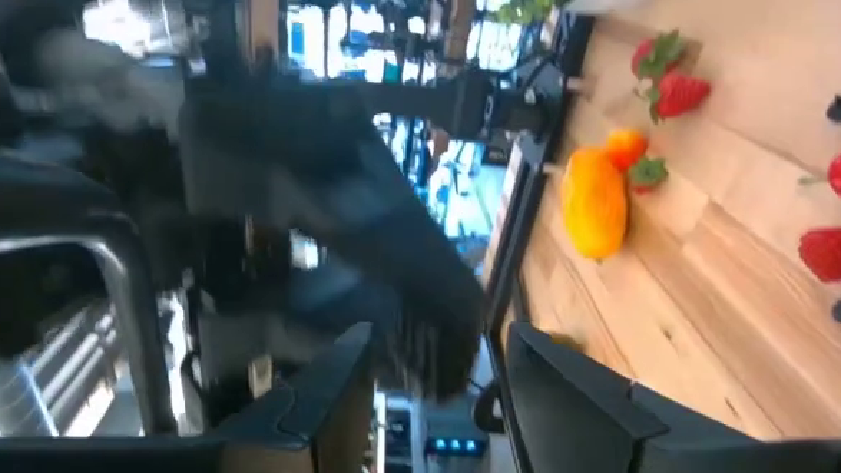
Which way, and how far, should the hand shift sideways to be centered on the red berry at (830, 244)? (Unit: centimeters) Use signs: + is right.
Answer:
+18.6
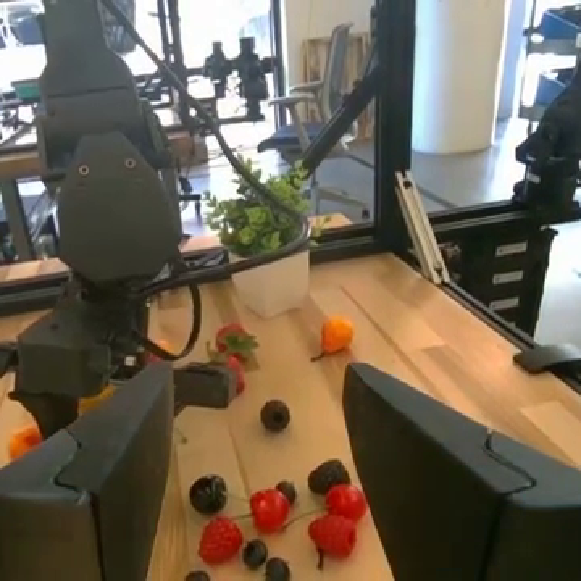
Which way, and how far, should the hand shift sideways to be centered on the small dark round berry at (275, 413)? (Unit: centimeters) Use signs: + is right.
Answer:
+3.2
